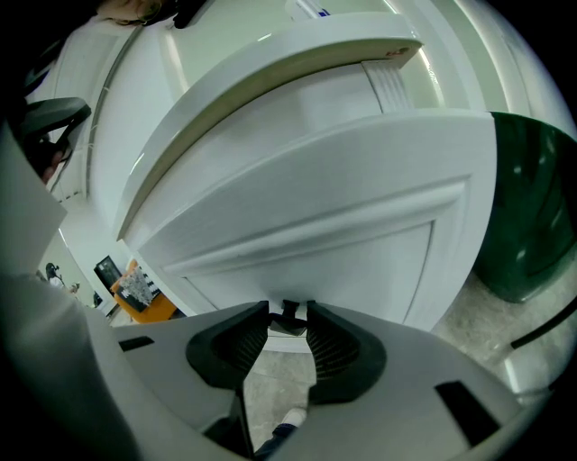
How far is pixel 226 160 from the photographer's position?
0.176 metres

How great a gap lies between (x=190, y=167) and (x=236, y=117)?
0.117 m

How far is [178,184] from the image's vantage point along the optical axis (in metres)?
0.209

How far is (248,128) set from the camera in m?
0.149

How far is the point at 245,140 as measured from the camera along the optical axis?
15.8 cm

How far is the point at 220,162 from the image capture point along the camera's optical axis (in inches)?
7.03

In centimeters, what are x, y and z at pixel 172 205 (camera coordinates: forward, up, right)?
(23.7, 6.3, -24.9)

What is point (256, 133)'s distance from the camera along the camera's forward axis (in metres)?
0.152

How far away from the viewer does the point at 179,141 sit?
14.2 centimetres

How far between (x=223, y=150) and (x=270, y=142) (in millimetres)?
73

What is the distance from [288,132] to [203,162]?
5.59 inches

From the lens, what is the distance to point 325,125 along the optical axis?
0.134 metres

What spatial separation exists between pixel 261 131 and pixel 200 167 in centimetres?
11.8

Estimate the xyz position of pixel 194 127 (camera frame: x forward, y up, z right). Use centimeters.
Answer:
(13.1, 14.4, -12.6)

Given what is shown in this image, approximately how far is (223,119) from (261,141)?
70 mm

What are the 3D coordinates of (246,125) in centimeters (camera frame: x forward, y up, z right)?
(14.7, 14.5, -5.6)

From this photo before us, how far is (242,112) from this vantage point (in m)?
0.139
